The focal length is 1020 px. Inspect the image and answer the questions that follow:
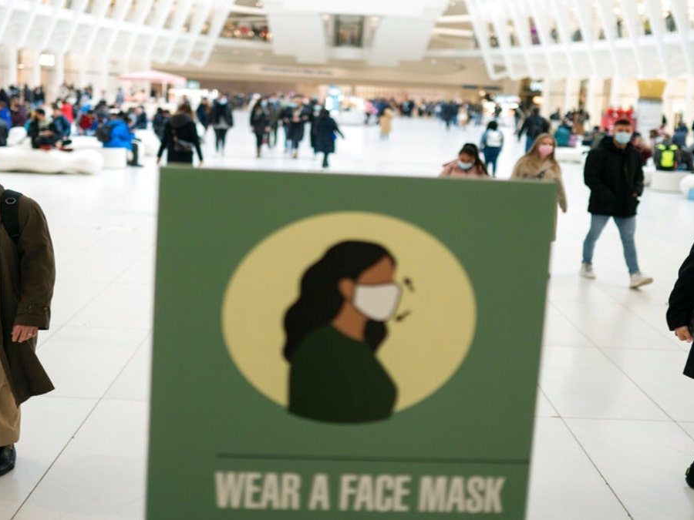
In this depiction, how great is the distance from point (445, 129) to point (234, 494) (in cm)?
4968

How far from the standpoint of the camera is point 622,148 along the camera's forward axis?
938 cm

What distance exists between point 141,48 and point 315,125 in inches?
1791

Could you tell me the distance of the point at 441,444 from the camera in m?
2.03

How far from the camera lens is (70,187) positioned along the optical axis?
1623 cm

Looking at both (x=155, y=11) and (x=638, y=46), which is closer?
(x=638, y=46)

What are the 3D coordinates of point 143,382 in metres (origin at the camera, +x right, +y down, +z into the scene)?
(-1.15, 0.69, 5.74)

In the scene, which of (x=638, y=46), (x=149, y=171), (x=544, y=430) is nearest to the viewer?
(x=544, y=430)

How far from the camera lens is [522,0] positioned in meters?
59.5

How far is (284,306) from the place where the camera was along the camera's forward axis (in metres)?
1.95

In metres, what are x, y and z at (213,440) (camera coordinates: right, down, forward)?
(-0.26, 0.35, 2.01)

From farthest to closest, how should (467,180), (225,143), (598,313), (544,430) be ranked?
(225,143) → (598,313) → (544,430) → (467,180)

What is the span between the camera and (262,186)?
1927mm

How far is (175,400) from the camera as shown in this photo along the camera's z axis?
78.8 inches

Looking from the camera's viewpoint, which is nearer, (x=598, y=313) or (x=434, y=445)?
(x=434, y=445)

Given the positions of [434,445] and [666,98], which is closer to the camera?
[434,445]

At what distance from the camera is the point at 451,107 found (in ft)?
163

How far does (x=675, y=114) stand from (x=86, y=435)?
47.3 metres

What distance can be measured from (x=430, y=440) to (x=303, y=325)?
1.14 feet

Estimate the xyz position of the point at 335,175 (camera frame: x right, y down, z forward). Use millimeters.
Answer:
(-22, -160, 1923)

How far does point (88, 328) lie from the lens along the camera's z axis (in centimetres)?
695

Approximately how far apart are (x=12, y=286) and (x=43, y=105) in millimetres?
41368

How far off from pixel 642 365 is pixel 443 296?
16.3 feet
